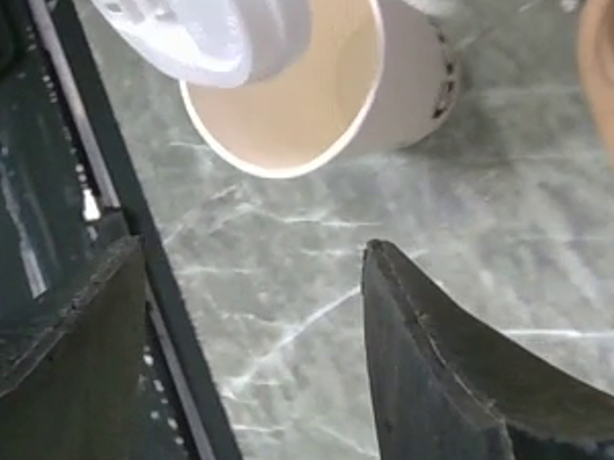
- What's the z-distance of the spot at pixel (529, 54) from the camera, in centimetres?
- 34.8 cm
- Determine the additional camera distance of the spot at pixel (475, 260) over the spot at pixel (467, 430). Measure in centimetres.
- 30.1 cm
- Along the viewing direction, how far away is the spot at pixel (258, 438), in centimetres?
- 44.1 cm
